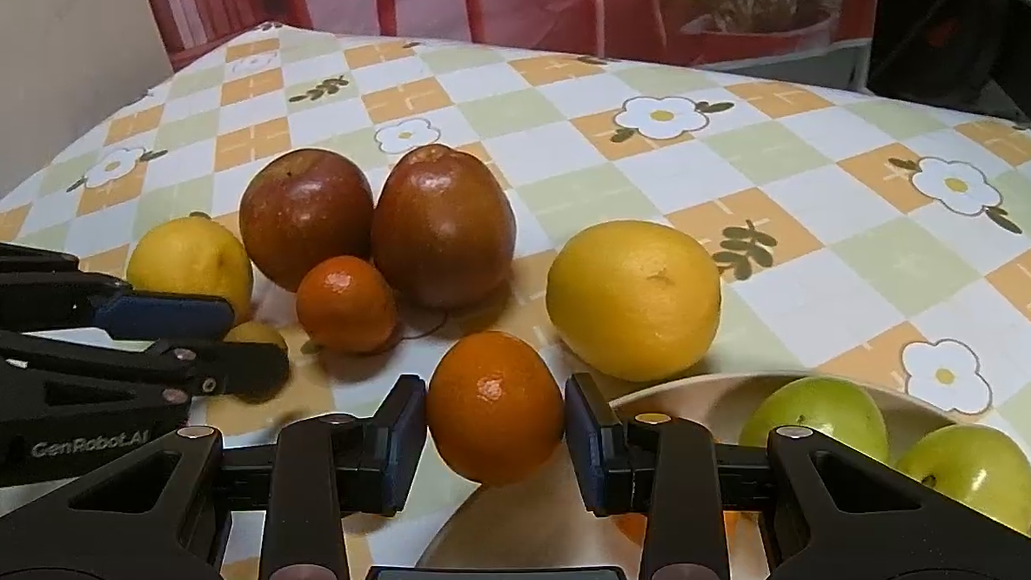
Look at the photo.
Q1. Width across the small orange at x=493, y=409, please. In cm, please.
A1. 3.0 centimeters

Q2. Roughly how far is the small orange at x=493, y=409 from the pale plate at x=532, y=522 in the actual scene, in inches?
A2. 2.5 inches

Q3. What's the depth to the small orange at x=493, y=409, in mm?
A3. 135 millimeters

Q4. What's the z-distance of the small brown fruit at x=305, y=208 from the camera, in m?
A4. 0.258 meters

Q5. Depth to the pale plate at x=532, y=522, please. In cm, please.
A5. 17.7 centimeters

